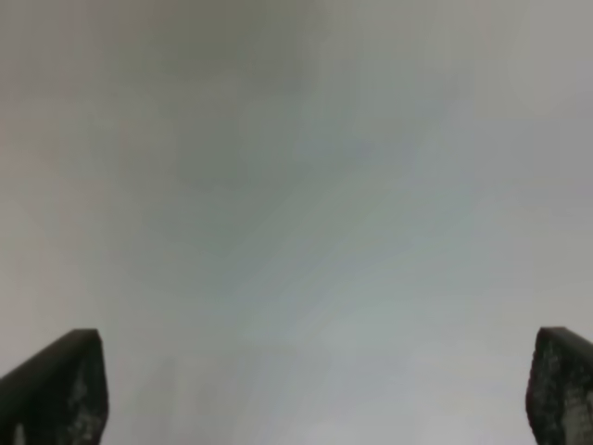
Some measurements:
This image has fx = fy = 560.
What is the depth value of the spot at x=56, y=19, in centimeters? Close to 25cm.
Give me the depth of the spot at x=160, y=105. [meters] The depth is 0.25m.
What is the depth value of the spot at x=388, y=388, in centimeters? About 27cm from the camera.
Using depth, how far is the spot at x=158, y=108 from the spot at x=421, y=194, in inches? About 5in.
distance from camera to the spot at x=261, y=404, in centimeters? Somewhere near 27cm.
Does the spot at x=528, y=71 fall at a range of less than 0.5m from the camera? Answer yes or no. yes
